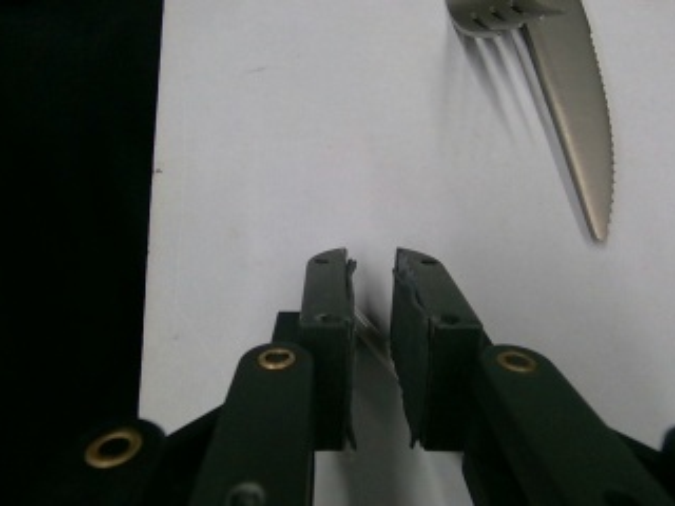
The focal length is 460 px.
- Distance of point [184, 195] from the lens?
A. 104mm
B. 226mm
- A
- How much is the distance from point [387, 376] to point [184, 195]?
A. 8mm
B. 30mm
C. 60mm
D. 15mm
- C
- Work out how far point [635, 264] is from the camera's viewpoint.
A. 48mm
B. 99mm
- B
